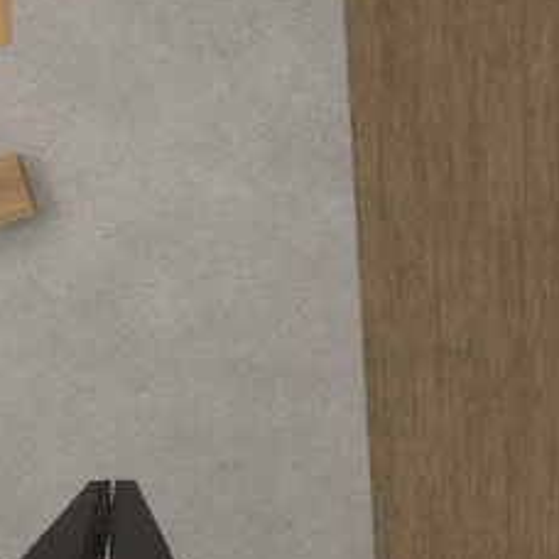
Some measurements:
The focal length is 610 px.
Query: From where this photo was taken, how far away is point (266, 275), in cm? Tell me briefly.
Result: In this image, the depth of point (266, 275) is roughly 44.7 centimeters.
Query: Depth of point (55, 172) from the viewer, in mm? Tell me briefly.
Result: The range from the camera to point (55, 172) is 404 millimeters.
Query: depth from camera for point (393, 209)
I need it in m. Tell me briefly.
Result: Point (393, 209) sits 1.311 meters from the camera.
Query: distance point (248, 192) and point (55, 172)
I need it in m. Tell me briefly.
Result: The distance of point (248, 192) from point (55, 172) is about 0.138 meters.
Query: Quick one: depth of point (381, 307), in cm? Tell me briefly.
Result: The estimated depth of point (381, 307) from the camera is 133.6 centimeters.
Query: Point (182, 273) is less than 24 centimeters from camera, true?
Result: No.
